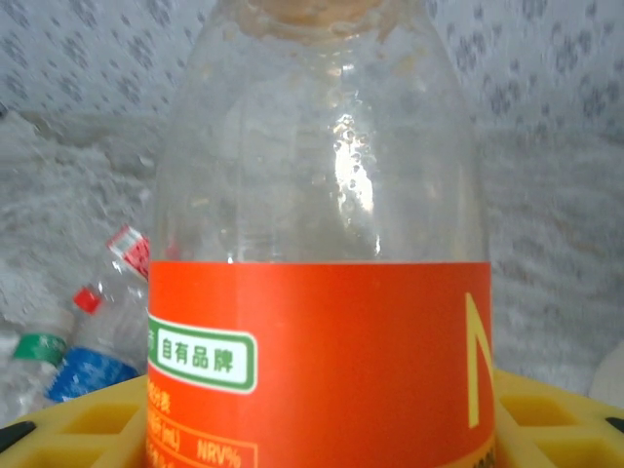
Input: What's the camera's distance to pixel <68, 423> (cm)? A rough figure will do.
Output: roughly 6 cm
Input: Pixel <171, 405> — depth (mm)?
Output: roughly 54 mm
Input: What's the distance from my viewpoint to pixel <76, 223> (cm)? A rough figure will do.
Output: roughly 51 cm
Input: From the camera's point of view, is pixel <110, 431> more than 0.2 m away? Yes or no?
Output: no
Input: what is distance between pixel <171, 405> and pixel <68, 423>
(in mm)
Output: roughly 26 mm
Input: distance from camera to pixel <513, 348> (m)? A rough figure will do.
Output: roughly 0.36 m
